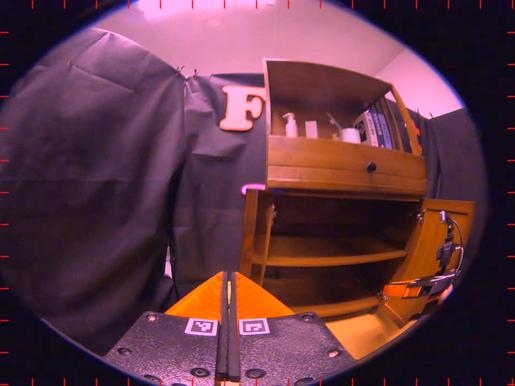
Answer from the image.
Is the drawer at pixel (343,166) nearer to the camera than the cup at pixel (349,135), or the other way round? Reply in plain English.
The drawer.
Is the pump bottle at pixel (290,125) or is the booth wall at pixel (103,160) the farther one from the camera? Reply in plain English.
The more distant is the pump bottle.
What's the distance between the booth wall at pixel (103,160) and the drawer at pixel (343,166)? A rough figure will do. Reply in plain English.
I'd say 624 mm.
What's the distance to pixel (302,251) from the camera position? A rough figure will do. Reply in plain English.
That's 504 mm.
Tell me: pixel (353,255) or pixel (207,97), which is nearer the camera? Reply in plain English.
pixel (353,255)
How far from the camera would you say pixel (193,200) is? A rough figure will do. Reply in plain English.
The camera is 707 mm from pixel (193,200).
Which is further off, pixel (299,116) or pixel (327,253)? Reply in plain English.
Pixel (299,116), by depth.
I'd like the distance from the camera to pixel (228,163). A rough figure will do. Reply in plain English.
The depth is 769 mm.
